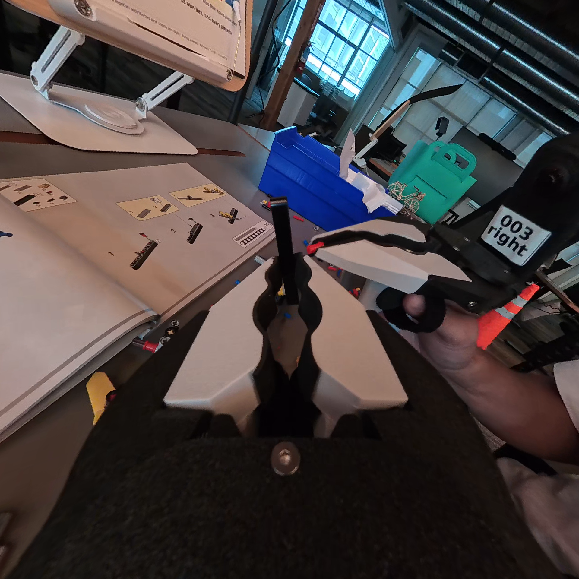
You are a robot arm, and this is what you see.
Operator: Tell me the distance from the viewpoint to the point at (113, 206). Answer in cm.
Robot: The camera sees the point at (113, 206) at a depth of 26 centimetres.
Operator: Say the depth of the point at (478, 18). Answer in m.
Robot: In camera coordinates, the point at (478, 18) has a depth of 3.73 metres.
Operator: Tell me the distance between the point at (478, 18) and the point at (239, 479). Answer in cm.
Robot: distance from the point at (478, 18) to the point at (239, 479) is roughly 630 centimetres
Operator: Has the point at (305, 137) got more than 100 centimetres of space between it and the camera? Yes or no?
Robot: No.
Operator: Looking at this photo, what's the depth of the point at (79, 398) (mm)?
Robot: In camera coordinates, the point at (79, 398) has a depth of 143 millimetres.
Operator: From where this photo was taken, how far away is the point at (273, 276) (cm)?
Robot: Seen from the camera, the point at (273, 276) lies at a depth of 12 centimetres.
